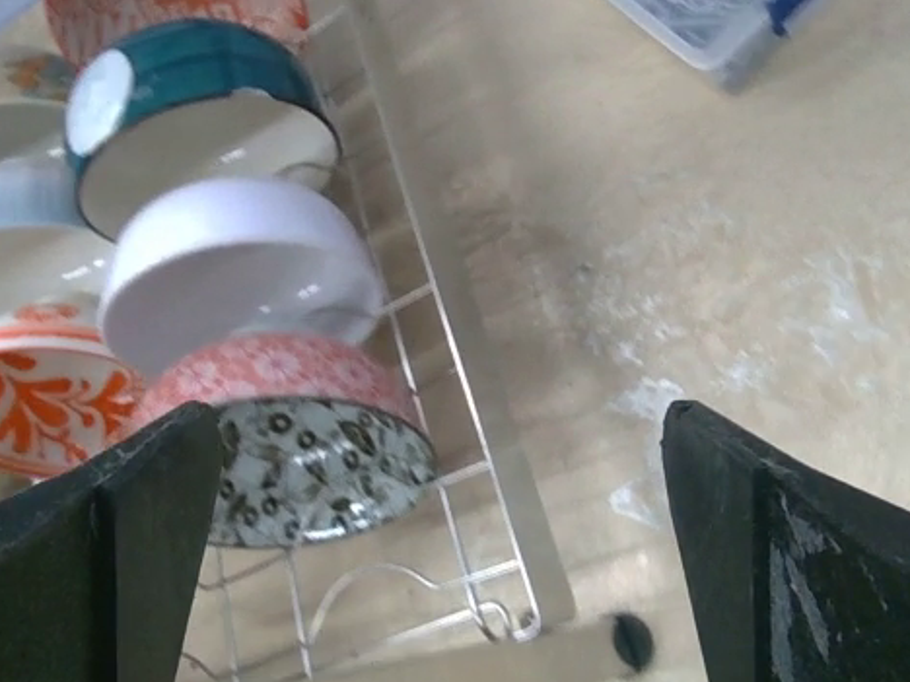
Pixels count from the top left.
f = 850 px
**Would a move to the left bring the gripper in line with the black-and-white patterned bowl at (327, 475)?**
yes

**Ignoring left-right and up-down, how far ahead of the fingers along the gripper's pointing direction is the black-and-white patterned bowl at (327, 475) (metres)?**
0.081 metres

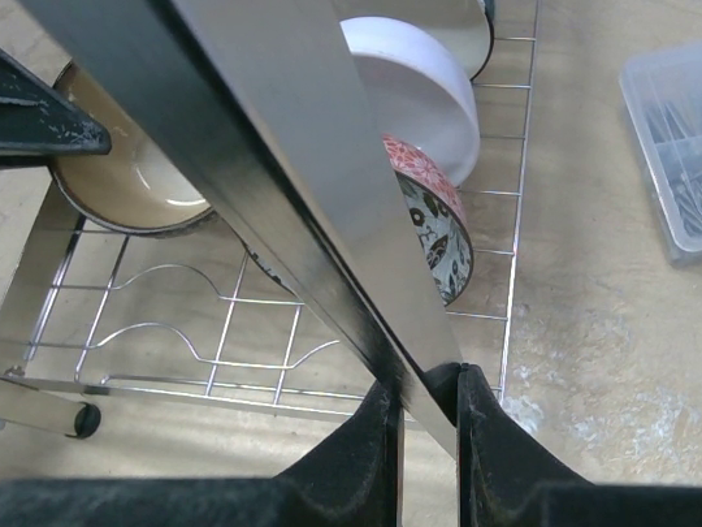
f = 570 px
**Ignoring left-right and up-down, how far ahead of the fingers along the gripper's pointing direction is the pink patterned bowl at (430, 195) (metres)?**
0.134 metres

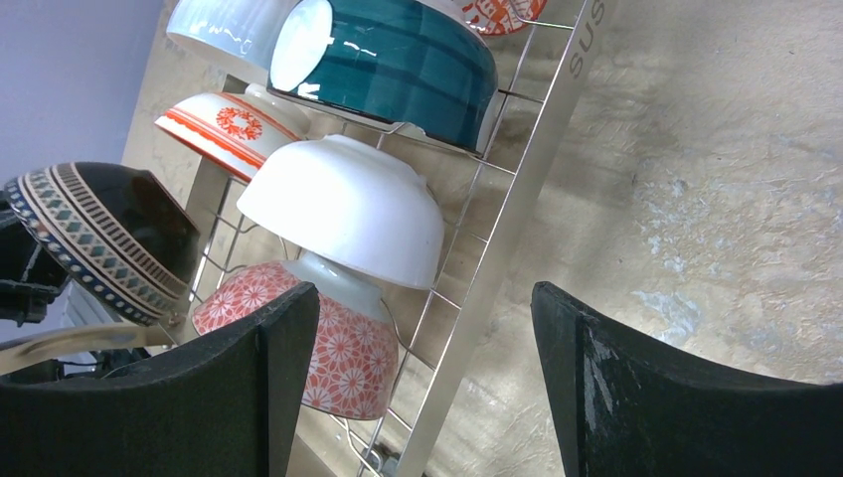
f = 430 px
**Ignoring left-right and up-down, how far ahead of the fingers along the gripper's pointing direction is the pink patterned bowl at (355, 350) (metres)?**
0.006 metres

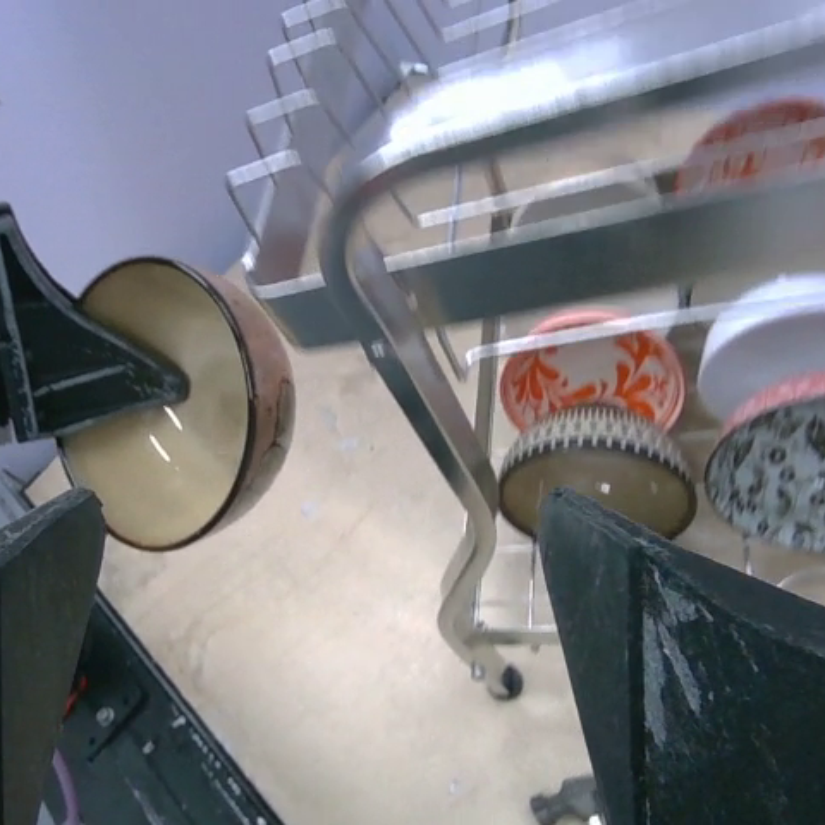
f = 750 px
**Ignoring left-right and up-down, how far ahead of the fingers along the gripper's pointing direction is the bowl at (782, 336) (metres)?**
0.204 metres

